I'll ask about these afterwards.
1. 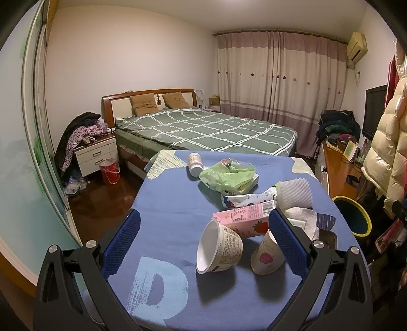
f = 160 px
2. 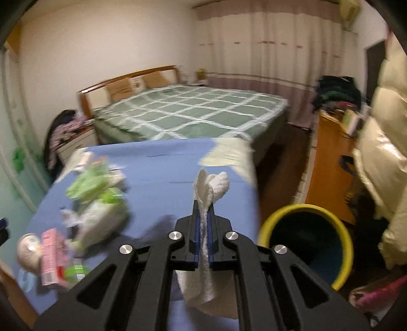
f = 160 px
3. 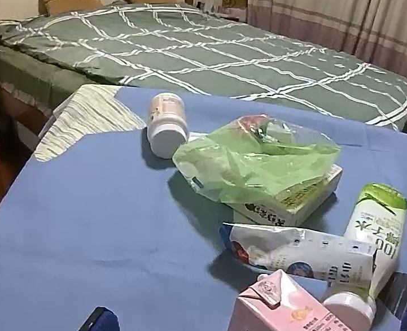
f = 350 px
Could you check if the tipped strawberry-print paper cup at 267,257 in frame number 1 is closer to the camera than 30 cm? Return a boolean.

True

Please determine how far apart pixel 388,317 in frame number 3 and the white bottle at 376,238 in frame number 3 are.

Pixel 388,317 in frame number 3 and the white bottle at 376,238 in frame number 3 sit about 6.9 cm from each other.

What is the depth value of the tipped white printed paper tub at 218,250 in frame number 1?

The tipped white printed paper tub at 218,250 in frame number 1 lies at roughly 19.4 cm from the camera.

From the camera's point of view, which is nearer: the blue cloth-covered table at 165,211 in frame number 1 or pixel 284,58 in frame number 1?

Of the blue cloth-covered table at 165,211 in frame number 1 and pixel 284,58 in frame number 1, nearest the camera position is the blue cloth-covered table at 165,211 in frame number 1.

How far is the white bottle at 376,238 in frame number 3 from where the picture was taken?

The white bottle at 376,238 in frame number 3 sits 24.0 cm from the camera.

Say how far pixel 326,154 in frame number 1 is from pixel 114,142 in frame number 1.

The real-world distance between pixel 326,154 in frame number 1 and pixel 114,142 in frame number 1 is approximately 254.0 cm.

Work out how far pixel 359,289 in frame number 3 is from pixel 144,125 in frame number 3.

The actual distance between pixel 359,289 in frame number 3 and pixel 144,125 in frame number 3 is close to 34.0 cm.

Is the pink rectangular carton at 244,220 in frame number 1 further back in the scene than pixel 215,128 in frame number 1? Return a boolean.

False

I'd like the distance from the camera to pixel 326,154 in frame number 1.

The distance between the lens and pixel 326,154 in frame number 1 is 128.8 cm.

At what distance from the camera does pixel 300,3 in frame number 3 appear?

The depth of pixel 300,3 in frame number 3 is 300.6 cm.

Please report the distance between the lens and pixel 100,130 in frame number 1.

The range from the camera to pixel 100,130 in frame number 1 is 166.3 cm.

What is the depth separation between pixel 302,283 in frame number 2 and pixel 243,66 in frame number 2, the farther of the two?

Compared with pixel 302,283 in frame number 2, pixel 243,66 in frame number 2 is farther from the lens by 243.3 cm.

